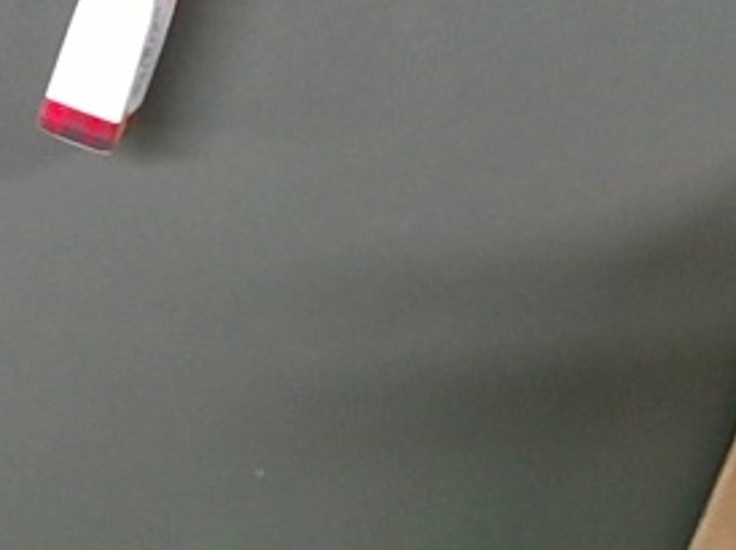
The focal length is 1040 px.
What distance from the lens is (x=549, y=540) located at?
2.446ft

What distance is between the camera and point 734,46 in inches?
25.71

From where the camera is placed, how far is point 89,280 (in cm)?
65.9

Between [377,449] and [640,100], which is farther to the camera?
[377,449]

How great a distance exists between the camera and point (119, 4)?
0.511 metres

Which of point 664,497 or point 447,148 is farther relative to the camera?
point 664,497

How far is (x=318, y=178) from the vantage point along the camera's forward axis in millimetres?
653

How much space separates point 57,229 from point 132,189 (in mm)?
56

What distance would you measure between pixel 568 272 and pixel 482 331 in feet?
0.217

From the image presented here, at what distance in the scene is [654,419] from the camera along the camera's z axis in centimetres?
72.4

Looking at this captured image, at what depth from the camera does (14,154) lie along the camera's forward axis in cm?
63.0

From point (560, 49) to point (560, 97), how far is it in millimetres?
29

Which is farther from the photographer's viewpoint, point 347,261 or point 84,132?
point 347,261

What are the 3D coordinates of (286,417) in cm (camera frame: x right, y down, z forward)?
(-5.6, 9.5, 70.0)

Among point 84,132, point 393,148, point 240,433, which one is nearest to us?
point 84,132

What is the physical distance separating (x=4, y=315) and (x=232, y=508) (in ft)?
0.672

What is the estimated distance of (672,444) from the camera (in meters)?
0.731

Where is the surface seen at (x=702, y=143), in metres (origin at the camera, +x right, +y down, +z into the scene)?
(0.204, -0.082, 0.670)

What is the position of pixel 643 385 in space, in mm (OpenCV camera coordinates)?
(179, 72, 716)

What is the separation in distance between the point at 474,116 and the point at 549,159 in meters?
0.055

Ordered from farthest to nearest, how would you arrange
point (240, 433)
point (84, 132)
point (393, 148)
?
point (240, 433)
point (393, 148)
point (84, 132)

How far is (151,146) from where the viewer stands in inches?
25.08

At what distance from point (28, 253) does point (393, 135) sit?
244 millimetres
